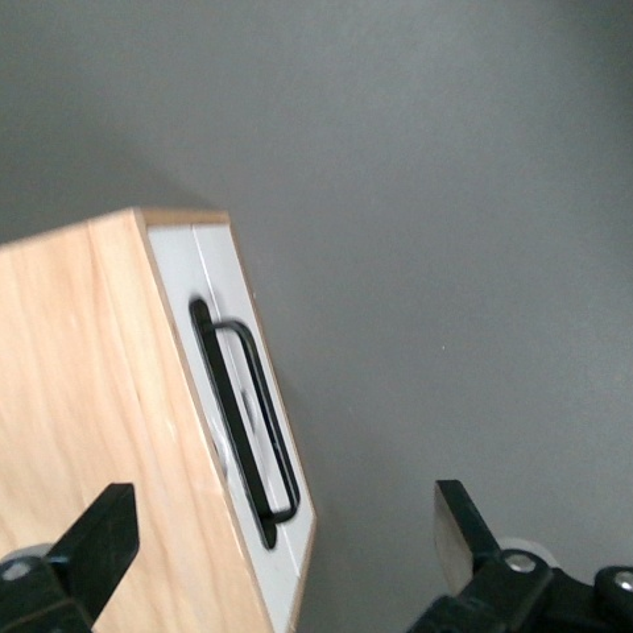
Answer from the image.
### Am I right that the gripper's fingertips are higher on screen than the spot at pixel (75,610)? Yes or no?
Yes

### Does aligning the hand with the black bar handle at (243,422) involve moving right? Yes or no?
No

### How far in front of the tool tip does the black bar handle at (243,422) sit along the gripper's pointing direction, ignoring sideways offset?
22.8cm

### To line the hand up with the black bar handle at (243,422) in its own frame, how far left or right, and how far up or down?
4.9cm left and 3.5cm down

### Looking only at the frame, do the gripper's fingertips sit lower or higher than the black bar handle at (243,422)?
Lower

